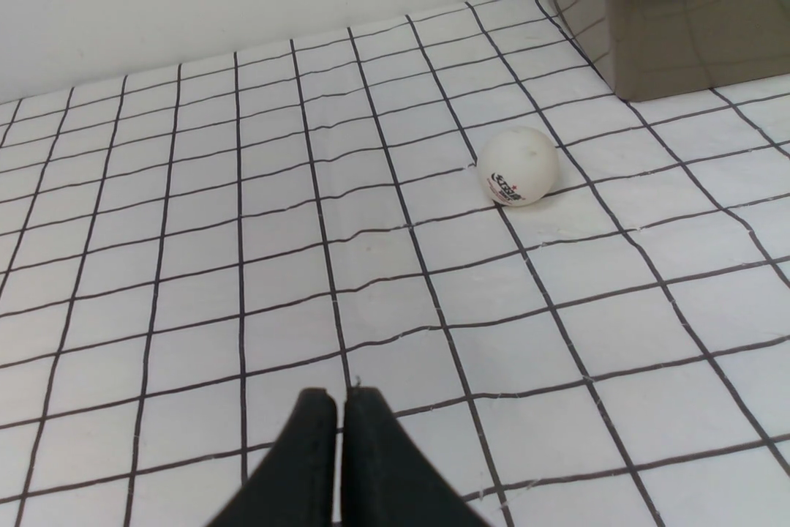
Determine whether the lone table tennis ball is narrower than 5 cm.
yes
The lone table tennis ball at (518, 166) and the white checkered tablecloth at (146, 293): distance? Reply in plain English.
Approximately 19.9 cm.
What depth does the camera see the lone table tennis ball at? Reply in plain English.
About 32.0 cm from the camera.
